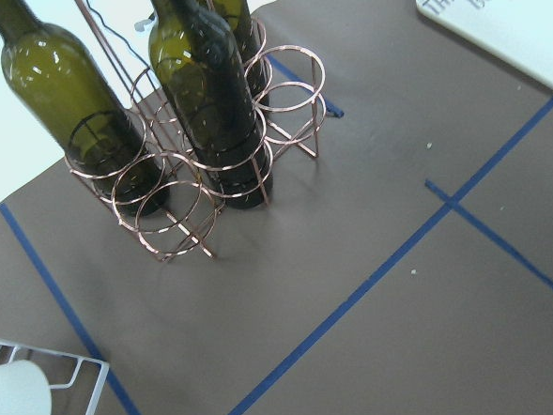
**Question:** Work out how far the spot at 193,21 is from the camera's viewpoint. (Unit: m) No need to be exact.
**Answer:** 0.33 m

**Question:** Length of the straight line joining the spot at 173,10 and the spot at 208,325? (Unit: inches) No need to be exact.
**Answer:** 12 in

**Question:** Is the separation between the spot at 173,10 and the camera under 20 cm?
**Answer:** no

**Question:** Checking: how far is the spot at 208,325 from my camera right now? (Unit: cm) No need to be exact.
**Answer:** 47 cm

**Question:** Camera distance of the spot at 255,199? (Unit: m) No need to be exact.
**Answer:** 0.52 m

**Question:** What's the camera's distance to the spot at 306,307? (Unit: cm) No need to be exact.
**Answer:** 47 cm

